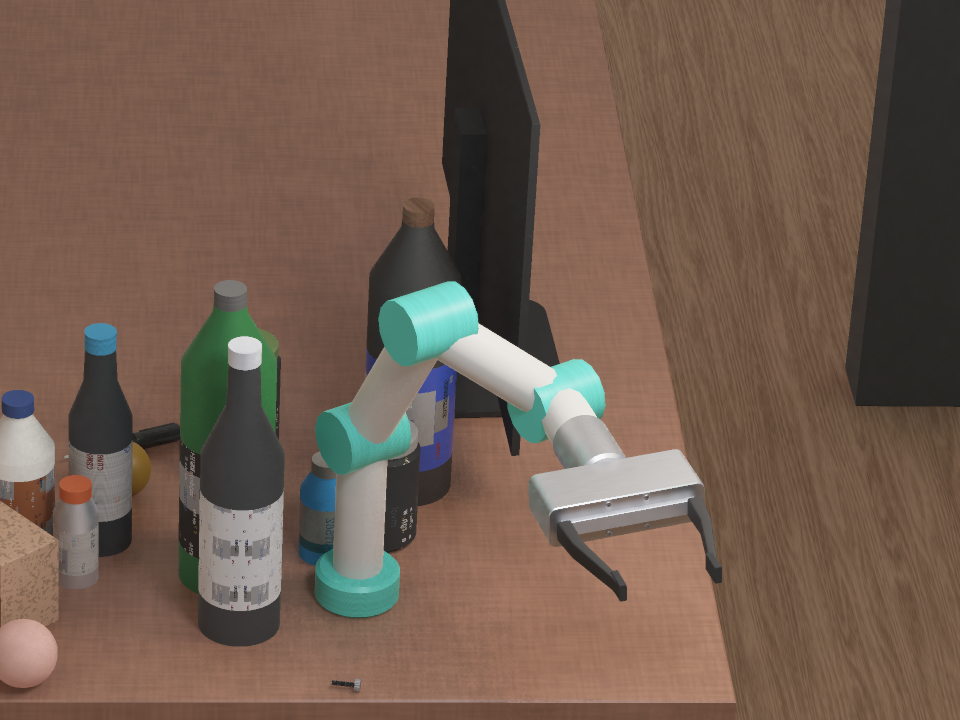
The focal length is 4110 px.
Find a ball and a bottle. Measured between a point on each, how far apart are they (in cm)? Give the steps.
Ball: at (26, 653), depth ≈ 366.3 cm
Bottle: at (76, 533), depth ≈ 380.6 cm
Offset across the image ≈ 10.6 cm
Depth offset = 380.6 - 366.3 = 14.3 cm
Total distance = √(offset across the image² + depth offset²) = √(10.6² + 14.3²) = 17.8 cm
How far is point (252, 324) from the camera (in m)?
3.73
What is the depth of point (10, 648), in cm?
366.4
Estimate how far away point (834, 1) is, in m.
6.46
